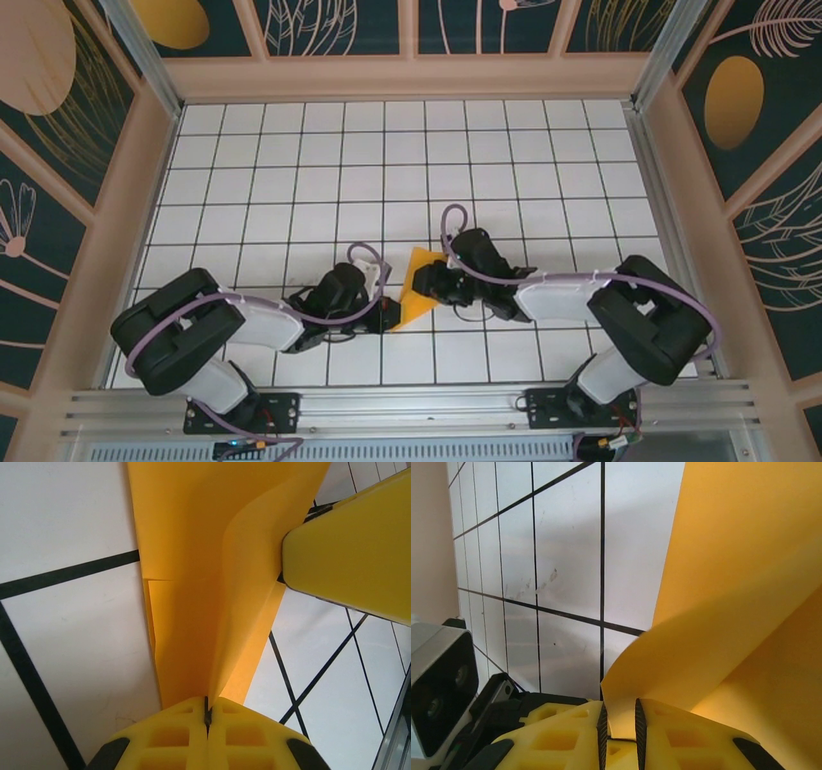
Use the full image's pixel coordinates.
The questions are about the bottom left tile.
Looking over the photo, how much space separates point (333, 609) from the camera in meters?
0.185

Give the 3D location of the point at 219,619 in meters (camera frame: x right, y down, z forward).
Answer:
(0.006, 0.001, 0.106)

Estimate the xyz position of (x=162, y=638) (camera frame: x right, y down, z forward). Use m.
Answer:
(-0.015, 0.007, 0.092)

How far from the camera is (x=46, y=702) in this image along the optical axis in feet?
0.224

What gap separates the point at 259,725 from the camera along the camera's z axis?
0.071 meters

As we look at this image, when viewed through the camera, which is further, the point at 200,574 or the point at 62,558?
the point at 200,574

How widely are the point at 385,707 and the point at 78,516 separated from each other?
27.7 centimetres

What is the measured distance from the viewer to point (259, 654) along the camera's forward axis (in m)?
0.124

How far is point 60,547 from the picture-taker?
0.246 ft

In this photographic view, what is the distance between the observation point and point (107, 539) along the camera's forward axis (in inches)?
3.31

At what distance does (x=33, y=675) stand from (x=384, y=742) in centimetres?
26.6

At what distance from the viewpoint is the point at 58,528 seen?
0.246 feet

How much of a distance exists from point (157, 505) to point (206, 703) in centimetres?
7.3

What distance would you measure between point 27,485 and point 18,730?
0.219ft

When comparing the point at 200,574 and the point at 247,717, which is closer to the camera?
the point at 247,717

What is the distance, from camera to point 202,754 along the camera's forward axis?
5.8 cm

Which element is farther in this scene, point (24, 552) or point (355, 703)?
point (355, 703)

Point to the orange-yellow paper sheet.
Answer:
[205,590]
